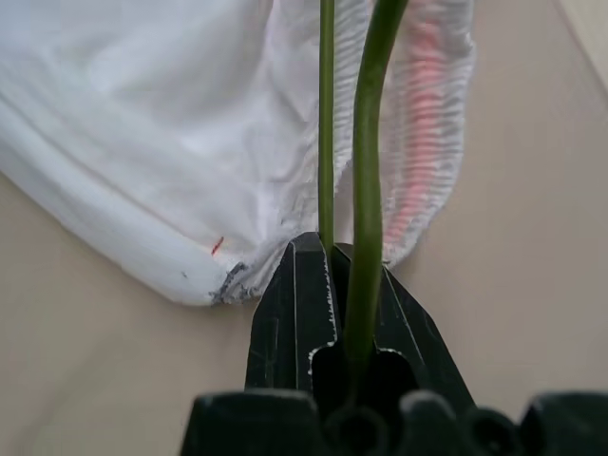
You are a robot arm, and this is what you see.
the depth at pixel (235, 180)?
In camera coordinates, pixel (235, 180) has a depth of 137 mm.
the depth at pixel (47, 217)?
In camera coordinates, pixel (47, 217) has a depth of 142 mm.
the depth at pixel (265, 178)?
In camera coordinates, pixel (265, 178) has a depth of 134 mm.
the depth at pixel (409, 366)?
In camera coordinates, pixel (409, 366) has a depth of 56 mm.
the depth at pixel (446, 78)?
In camera coordinates, pixel (446, 78) has a depth of 111 mm.
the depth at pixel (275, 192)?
In camera coordinates, pixel (275, 192) has a depth of 131 mm.
